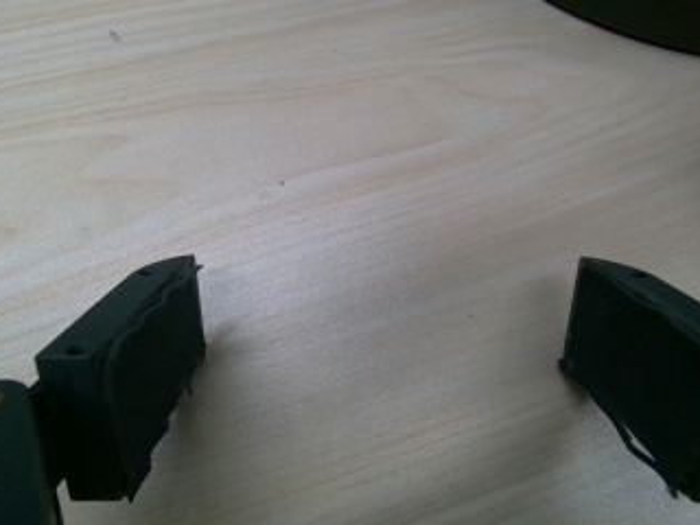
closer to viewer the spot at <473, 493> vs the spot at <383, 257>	The spot at <473, 493>.
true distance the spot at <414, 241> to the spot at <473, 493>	2.3 in.
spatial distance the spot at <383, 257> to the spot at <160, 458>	2.6 in.
